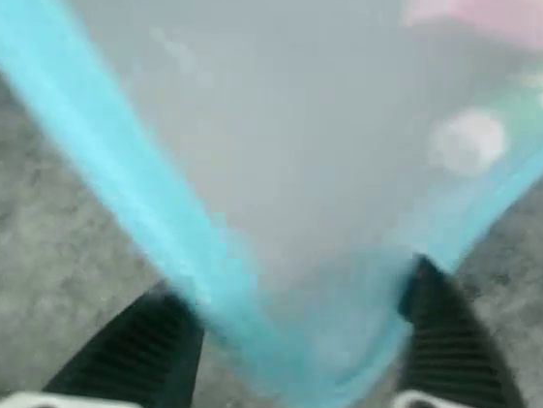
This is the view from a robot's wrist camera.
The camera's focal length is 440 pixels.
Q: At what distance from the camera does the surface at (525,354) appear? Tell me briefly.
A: From the viewpoint of this photo, the surface at (525,354) is 8.3 inches away.
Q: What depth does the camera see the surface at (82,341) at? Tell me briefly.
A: In camera coordinates, the surface at (82,341) has a depth of 7.4 inches.
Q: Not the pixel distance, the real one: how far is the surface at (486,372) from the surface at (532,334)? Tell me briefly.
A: Straight-line distance, the surface at (486,372) to the surface at (532,334): 6.0 inches.
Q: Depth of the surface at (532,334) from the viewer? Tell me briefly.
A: The estimated depth of the surface at (532,334) from the camera is 8.2 inches.
